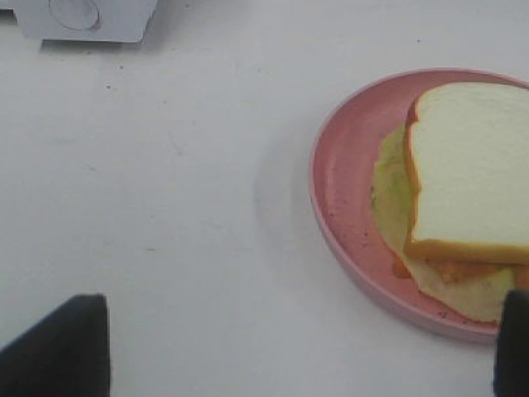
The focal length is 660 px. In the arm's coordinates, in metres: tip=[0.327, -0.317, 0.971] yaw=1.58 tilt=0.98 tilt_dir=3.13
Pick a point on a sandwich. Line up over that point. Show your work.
Sandwich: at (491, 185)
Going straight down, the gripper lands: below the image
Offset right in the image ~ 0.121 m
Offset up in the image ~ 0.169 m
Image right, in the arm's axes = (cos(yaw), sin(yaw)) = (cos(1.58), sin(1.58)) = (-0.009, 1.000)
Image up, in the arm's axes = (-sin(yaw), cos(yaw)) = (-1.000, -0.009)
Move = offset right * image right + offset up * image up = 0.121 * (-0.009, 1.000) + 0.169 * (-1.000, -0.009) = (-0.170, 0.119) m
Target = tip + move = (0.327, -0.317) + (-0.170, 0.119) = (0.157, -0.198) m
Length of the move = sqrt((-0.170)**2 + 0.119**2) = 0.208 m
Lined up to begin with (within 0.02 m)? 0.208 >= 0.02, so no
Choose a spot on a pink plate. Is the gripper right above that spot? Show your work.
Pink plate: at (337, 195)
Going straight down, the gripper lands: below the image
Offset right in the image ~ 0.036 m
Offset up in the image ~ 0.190 m
Image right, in the arm's axes = (cos(yaw), sin(yaw)) = (cos(1.58), sin(1.58)) = (-0.009, 1.000)
Image up, in the arm's axes = (-sin(yaw), cos(yaw)) = (-1.000, -0.009)
Move = offset right * image right + offset up * image up = 0.036 * (-0.009, 1.000) + 0.190 * (-1.000, -0.009) = (-0.190, 0.034) m
Target = tip + move = (0.327, -0.317) + (-0.190, 0.034) = (0.137, -0.283) m
Length of the move = sqrt((-0.190)**2 + 0.034**2) = 0.193 m
Lined up (within 0.02 m)? 0.193 >= 0.02, so no
